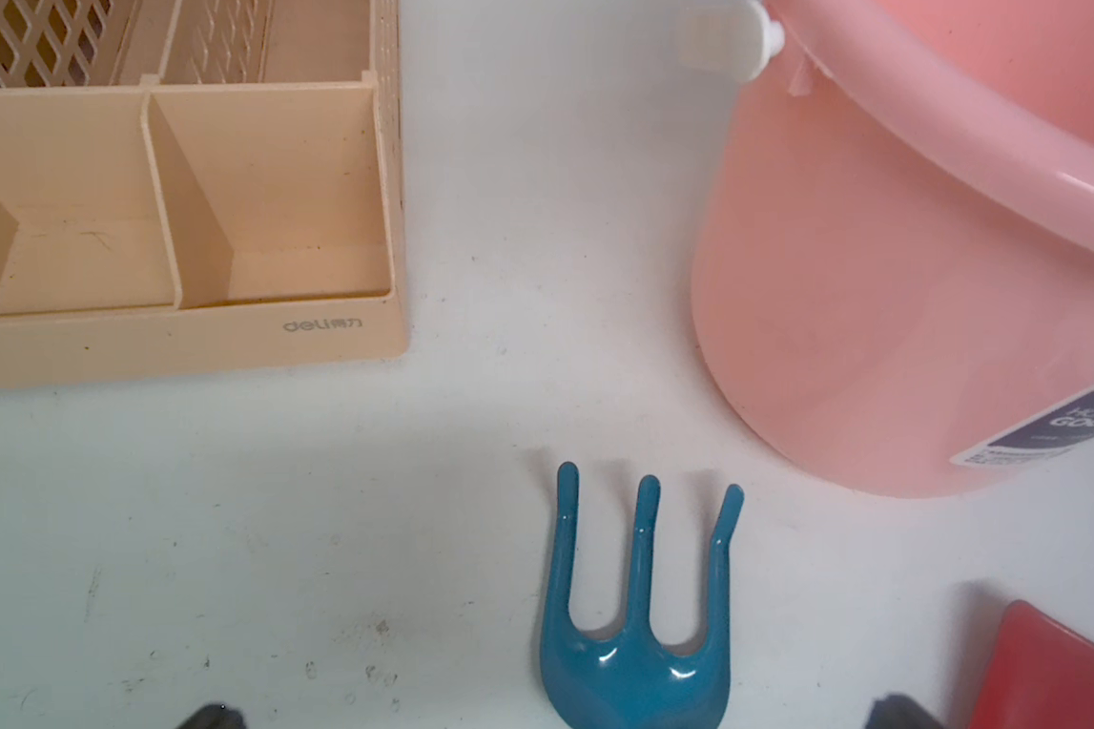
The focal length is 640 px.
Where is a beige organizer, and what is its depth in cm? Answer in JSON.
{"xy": [122, 199], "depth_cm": 27.2}
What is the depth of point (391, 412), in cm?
28.5
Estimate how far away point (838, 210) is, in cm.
17.9
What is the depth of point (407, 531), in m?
0.26
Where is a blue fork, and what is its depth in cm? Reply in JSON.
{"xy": [638, 697], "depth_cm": 23.0}
